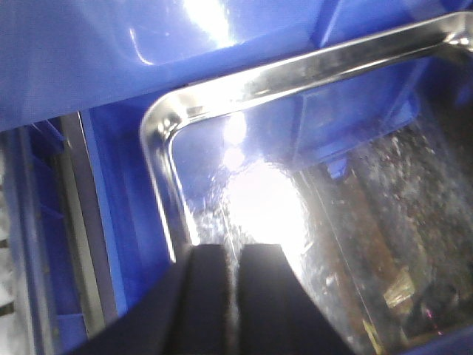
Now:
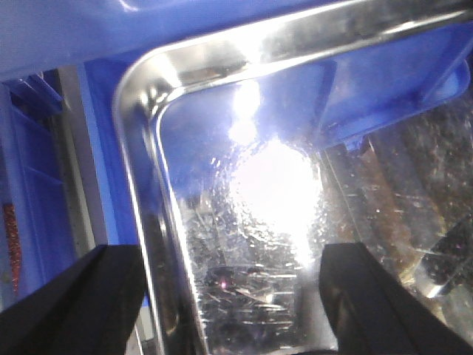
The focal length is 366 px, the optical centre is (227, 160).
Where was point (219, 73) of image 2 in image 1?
[212, 109]
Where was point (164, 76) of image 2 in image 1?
[175, 111]
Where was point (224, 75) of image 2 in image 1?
[216, 110]
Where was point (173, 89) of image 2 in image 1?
[181, 120]
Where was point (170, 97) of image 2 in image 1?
[179, 126]
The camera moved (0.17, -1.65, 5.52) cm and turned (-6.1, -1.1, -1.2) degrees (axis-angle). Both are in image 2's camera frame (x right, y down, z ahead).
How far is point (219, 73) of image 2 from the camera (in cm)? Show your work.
Match in image 1: (212, 109)
Lens distortion: small
Corrected for the turn = (212, 109) rotated by (6.1, 1.1, 1.2) degrees = (220, 68)
Disparity in y = 68 − 73 = -5 px, too small to triangulate
Depth ≈ 14.5 cm
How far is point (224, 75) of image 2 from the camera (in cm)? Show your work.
Match in image 1: (216, 110)
Lens distortion: small
Corrected for the turn = (216, 110) rotated by (6.1, 1.1, 1.2) degrees = (224, 69)
Disparity in y = 69 − 75 = -6 px, too small to triangulate
Depth ≈ 14.6 cm
